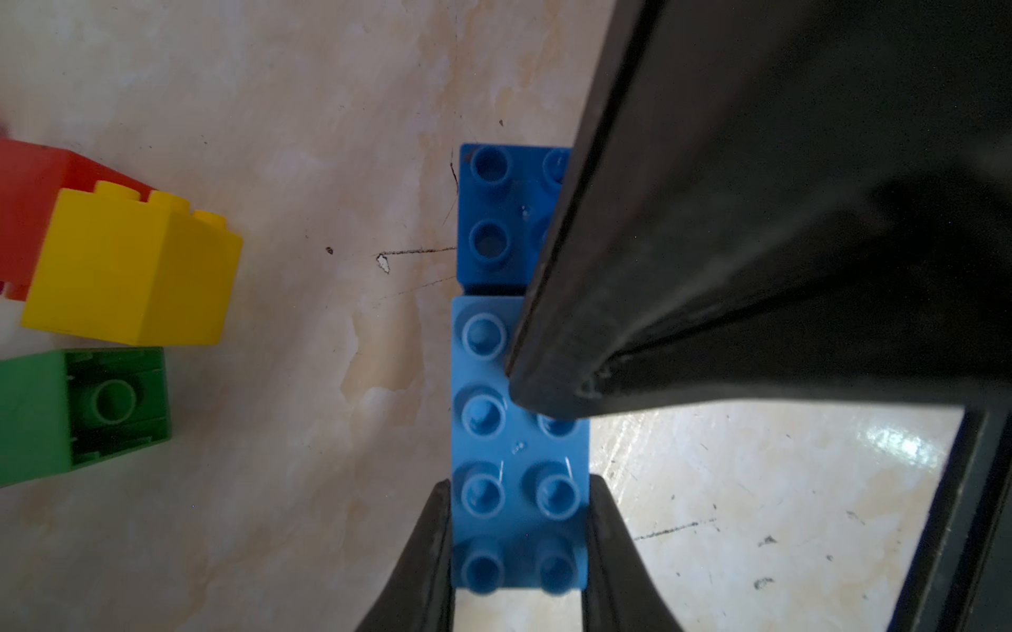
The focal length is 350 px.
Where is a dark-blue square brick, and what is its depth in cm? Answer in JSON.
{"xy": [492, 213], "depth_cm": 7.9}
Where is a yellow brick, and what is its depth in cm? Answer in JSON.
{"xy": [130, 273], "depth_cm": 10.1}
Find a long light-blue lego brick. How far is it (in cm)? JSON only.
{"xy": [521, 438], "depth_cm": 7.8}
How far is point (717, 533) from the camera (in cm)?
13.5
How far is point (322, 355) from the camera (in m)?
0.131
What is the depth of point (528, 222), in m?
0.079
